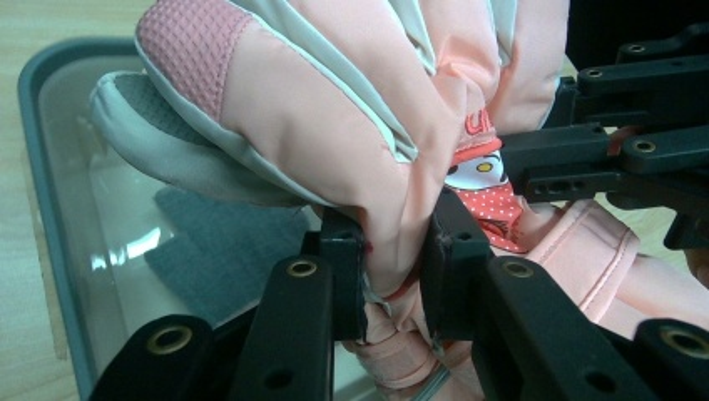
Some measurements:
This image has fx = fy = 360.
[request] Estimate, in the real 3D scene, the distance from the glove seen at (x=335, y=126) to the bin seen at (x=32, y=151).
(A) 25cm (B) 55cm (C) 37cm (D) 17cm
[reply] D
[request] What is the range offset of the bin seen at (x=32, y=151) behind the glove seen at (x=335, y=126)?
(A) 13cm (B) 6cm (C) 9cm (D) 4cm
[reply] C
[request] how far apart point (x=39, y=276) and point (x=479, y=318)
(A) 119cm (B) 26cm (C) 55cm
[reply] B
